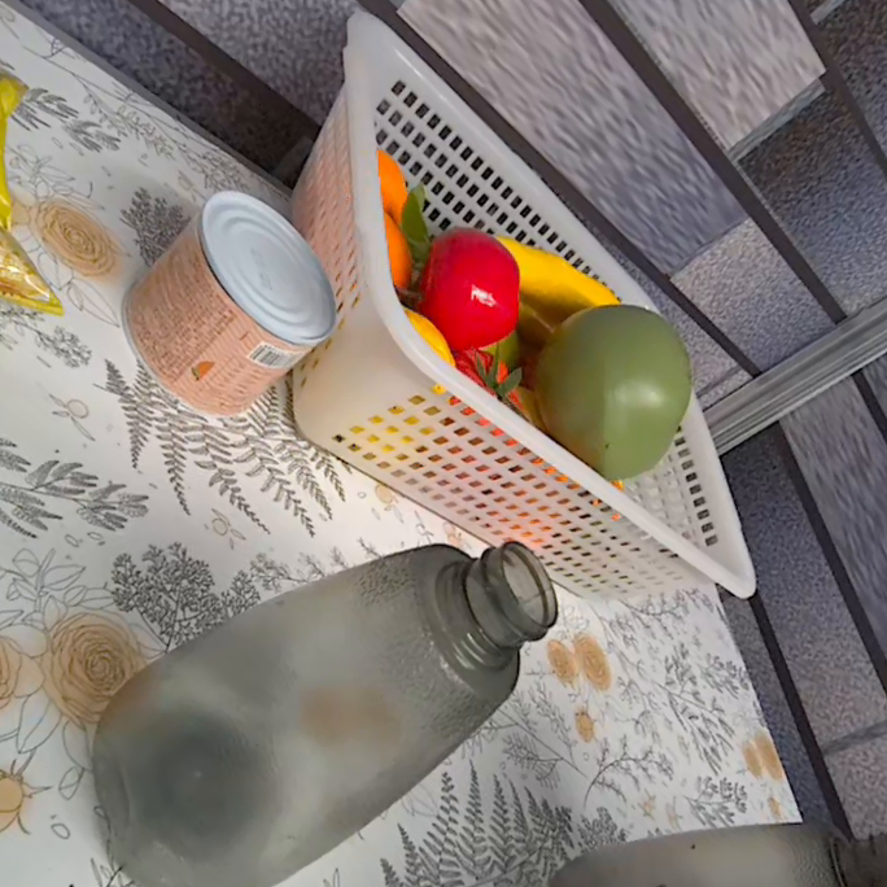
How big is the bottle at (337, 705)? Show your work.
Real size ~ 15.5 cm
Edges: (108, 829), (554, 589)
Apparent size = sqrt((554 - 108)**2 + (829 - 589)**2) = 506 px
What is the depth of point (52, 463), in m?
0.332
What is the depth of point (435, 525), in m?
0.515
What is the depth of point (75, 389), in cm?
35.7
